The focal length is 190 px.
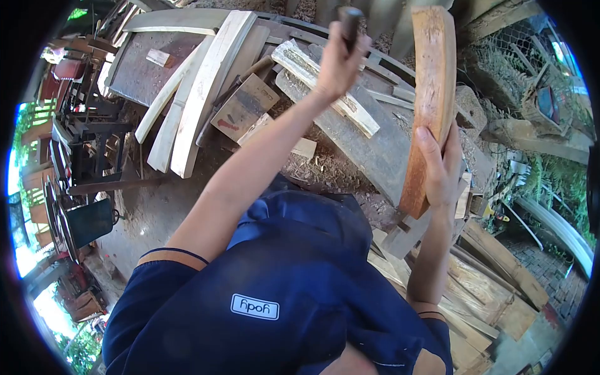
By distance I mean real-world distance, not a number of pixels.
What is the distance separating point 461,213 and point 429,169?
58.7 centimetres

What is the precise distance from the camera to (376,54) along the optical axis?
555 millimetres

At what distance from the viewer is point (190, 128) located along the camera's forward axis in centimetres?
54.5

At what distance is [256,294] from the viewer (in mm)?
134

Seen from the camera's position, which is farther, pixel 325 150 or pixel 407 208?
pixel 325 150

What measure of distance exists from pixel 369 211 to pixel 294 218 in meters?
0.37

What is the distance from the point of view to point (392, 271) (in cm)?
98.6

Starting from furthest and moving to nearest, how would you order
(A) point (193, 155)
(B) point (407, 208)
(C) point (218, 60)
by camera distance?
1. (A) point (193, 155)
2. (C) point (218, 60)
3. (B) point (407, 208)

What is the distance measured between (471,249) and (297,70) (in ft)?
4.67

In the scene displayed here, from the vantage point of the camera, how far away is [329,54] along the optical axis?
0.22m

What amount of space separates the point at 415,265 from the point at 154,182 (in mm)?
1817

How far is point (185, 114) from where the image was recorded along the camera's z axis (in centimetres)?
54.7

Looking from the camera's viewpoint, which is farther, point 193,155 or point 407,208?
point 193,155

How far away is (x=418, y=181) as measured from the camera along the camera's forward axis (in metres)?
0.22

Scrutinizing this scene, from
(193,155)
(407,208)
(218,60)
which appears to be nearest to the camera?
(407,208)

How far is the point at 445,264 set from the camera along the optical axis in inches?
8.90

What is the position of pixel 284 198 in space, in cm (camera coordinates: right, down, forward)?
(-3.0, 2.1, 37.1)

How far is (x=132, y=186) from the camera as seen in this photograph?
4.339 feet

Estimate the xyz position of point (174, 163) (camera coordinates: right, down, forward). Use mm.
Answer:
(-468, -91, 607)

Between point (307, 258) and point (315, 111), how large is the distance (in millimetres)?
196

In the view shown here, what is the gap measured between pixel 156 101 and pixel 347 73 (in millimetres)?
758

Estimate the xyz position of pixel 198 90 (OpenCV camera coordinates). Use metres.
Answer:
(-0.334, -0.317, 0.509)
